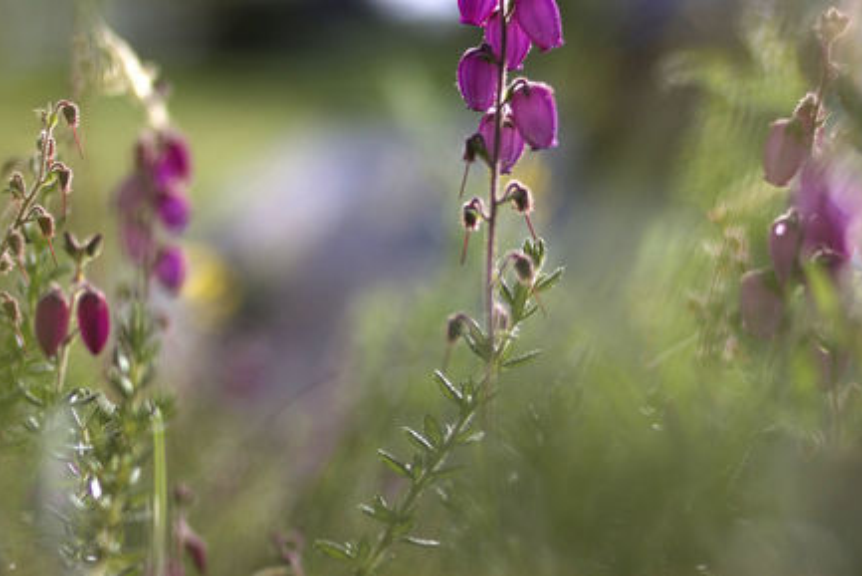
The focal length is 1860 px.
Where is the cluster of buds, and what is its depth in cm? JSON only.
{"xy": [156, 208], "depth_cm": 33.8}
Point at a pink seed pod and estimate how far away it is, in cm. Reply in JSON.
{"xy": [785, 244], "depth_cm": 24.7}
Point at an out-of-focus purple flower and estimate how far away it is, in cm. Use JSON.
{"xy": [829, 210], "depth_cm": 25.0}
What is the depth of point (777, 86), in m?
0.309
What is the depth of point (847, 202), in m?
0.252
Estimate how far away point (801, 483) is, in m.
0.197
